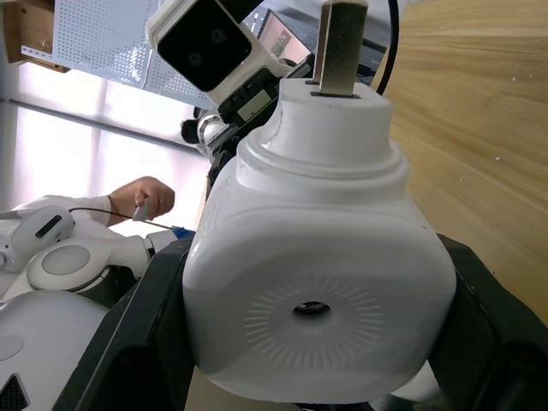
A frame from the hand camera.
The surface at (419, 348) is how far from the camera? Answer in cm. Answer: about 7.5 centimetres
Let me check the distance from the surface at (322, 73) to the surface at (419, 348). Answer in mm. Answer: about 65 millimetres
